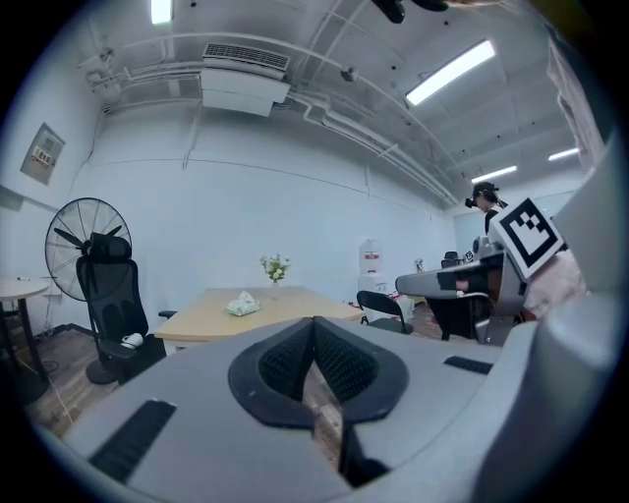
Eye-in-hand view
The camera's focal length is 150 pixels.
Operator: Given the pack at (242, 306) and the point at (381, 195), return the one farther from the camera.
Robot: the point at (381, 195)
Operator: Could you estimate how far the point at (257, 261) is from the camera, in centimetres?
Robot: 146.0cm
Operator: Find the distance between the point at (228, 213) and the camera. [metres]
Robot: 1.370m
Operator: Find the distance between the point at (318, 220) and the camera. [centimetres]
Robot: 183.5cm
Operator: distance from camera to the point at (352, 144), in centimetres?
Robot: 230.4cm
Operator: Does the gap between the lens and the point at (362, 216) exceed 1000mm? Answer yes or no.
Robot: yes
